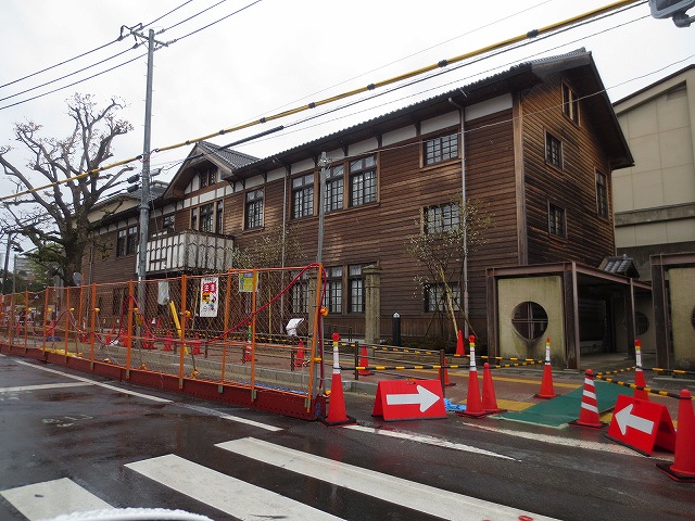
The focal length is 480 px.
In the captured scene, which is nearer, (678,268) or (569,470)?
(569,470)

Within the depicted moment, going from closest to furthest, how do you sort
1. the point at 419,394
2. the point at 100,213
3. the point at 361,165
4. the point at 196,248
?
the point at 419,394
the point at 361,165
the point at 196,248
the point at 100,213

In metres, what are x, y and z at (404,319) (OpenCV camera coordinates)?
(2.14, 2.22, 18.08)

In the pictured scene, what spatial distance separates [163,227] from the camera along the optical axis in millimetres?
31781

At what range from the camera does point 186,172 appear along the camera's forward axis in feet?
96.0

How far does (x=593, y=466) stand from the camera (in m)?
5.45

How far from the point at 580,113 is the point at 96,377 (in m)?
21.5

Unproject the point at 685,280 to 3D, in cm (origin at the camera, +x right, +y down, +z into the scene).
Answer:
(851, 51, 1212)

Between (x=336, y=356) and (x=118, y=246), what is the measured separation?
104 feet

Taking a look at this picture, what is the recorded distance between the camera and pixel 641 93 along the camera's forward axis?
2798cm

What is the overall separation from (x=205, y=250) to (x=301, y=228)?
587 centimetres

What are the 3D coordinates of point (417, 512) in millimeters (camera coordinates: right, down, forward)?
(580, 2089, 3990)

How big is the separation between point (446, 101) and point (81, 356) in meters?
14.3

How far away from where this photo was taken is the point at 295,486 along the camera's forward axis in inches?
179

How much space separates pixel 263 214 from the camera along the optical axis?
24.7 meters

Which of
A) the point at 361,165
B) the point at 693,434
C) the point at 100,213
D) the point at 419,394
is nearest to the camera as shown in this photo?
the point at 693,434

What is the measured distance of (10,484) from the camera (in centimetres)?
451

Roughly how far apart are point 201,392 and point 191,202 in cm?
2223

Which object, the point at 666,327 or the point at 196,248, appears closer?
the point at 666,327

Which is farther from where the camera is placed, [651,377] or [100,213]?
[100,213]

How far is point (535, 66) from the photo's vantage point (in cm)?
1546

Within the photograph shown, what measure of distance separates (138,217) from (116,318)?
2267 centimetres

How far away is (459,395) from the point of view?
9711mm
